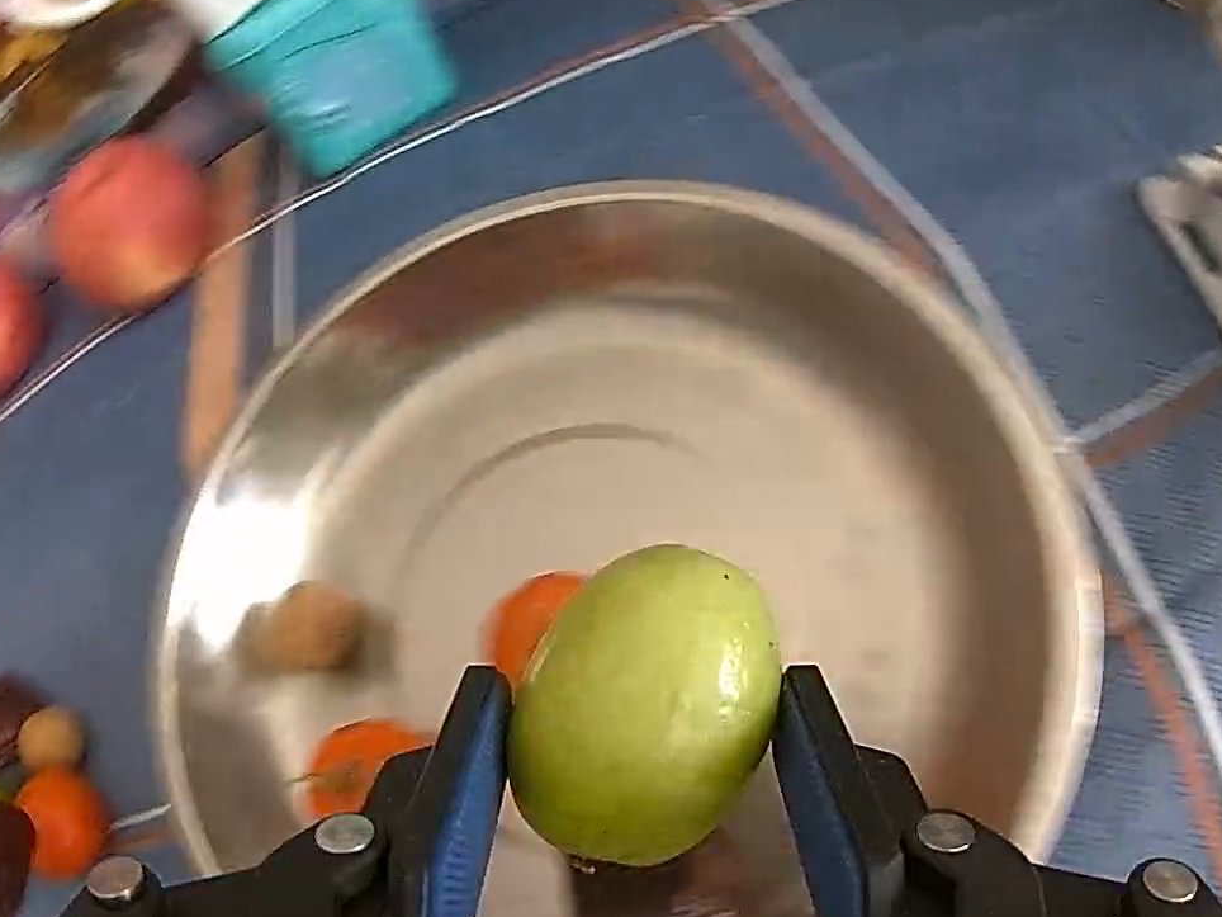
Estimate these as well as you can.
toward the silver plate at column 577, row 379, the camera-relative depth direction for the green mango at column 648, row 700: farther
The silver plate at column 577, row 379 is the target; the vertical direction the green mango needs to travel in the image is up.
